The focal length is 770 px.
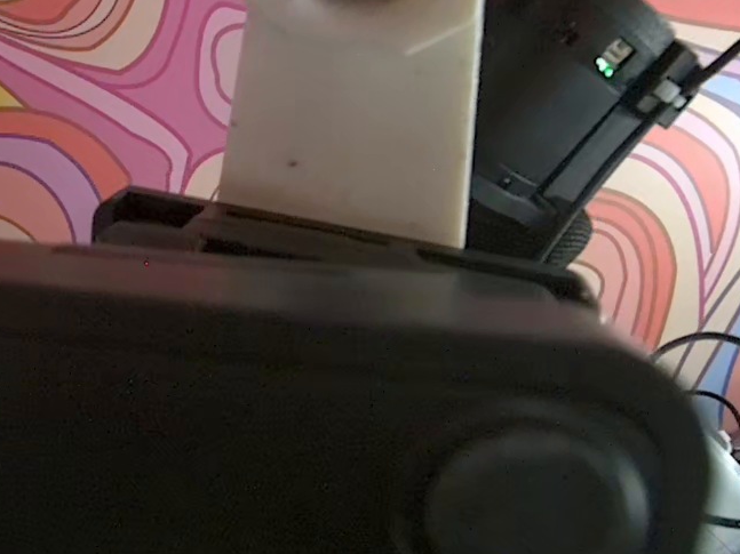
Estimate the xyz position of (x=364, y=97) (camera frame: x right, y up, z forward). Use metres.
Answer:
(-0.002, 0.032, 0.149)

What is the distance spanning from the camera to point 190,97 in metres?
0.66

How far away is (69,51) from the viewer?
62.5cm

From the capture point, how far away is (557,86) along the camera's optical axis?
0.23 meters

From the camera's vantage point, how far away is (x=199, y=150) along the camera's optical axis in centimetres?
67.6

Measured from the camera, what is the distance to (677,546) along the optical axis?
0.06 m

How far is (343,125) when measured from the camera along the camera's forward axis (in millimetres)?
154

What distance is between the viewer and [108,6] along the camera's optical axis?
2.040ft

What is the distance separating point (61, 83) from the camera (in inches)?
24.82

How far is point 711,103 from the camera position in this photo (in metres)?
0.77

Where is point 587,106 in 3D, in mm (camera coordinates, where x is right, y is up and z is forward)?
(55, 45, 240)

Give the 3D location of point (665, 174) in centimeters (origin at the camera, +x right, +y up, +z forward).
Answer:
(23.7, 8.7, 78.1)
